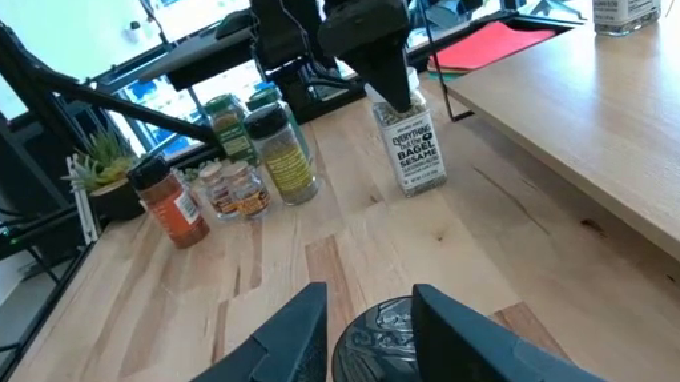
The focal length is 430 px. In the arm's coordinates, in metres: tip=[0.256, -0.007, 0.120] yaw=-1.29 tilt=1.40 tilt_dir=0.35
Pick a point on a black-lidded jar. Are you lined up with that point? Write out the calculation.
Black-lidded jar: pixel (383, 377)
Where the gripper would land, going straight down: (398, 361)
Gap right in the picture ~ -0.005 m
Gap up in the picture ~ -0.004 m
Picture right, in the arm's axes = (cos(yaw), sin(yaw)) = (cos(-1.29), sin(-1.29)) = (0.277, -0.961)
Picture up, in the arm's axes = (-sin(yaw), cos(yaw)) = (0.961, 0.277)
Move = gap right * picture right + gap up * picture up = -0.005 * (0.277, -0.961) + (-0.004) * (0.961, 0.277) = (-0.005, 0.004) m
New position = tip + move = (0.256, -0.007) + (-0.005, 0.004) = (0.251, -0.003) m
Length of the move = sqrt((-0.005)**2 + 0.004**2) = 0.006 m
Lined up (within 0.02 m)? 0.006 < 0.02, so yes
